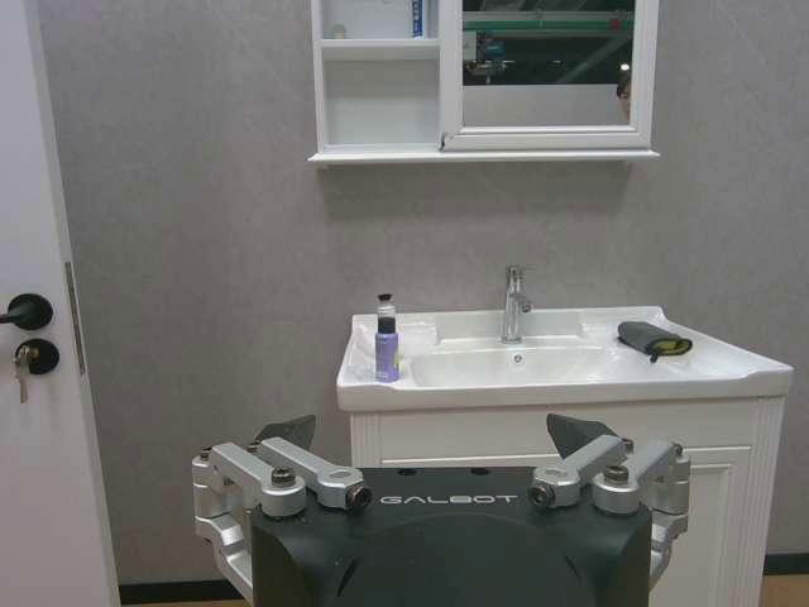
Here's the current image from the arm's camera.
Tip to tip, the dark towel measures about 0.150 meters.
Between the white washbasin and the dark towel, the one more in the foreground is the white washbasin.
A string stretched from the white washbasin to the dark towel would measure 0.398 meters.
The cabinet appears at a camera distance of 1.126 meters.
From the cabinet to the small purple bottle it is 0.614 meters.
